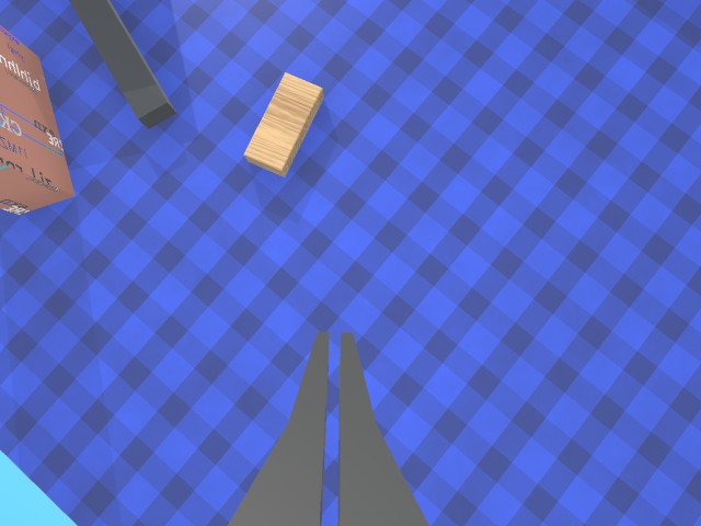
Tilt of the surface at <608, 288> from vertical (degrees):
90°
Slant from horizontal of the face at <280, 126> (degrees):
0°
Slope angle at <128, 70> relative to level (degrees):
0°
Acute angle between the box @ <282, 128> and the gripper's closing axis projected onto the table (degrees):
67°
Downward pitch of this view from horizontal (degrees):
82°
